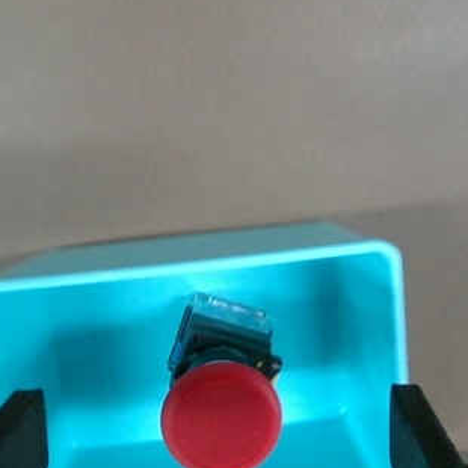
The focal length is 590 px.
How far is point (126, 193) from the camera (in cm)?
24.7
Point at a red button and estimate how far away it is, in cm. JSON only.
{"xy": [221, 418], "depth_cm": 17.8}
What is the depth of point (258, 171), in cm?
25.1
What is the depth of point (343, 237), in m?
0.213
